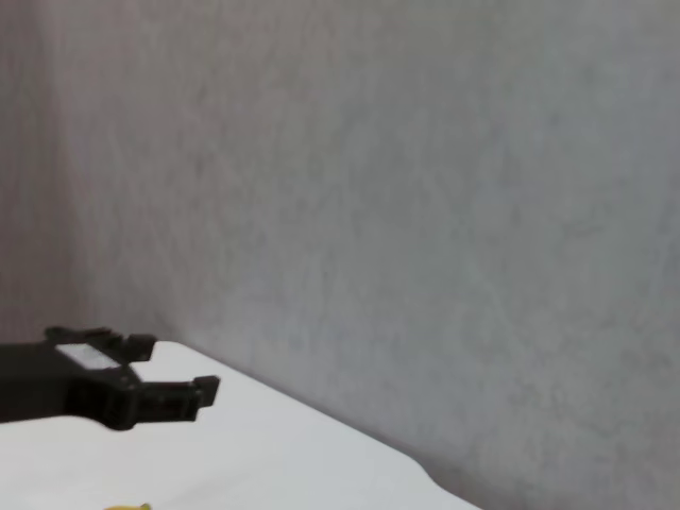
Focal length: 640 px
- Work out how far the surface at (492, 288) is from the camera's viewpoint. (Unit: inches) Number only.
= 23.9
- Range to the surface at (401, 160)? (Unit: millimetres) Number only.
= 662
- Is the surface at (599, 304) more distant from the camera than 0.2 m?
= Yep
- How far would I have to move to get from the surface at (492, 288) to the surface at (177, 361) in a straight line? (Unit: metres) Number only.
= 0.472
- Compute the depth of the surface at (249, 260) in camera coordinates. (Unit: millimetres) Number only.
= 830
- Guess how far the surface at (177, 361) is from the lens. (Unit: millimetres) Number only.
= 880
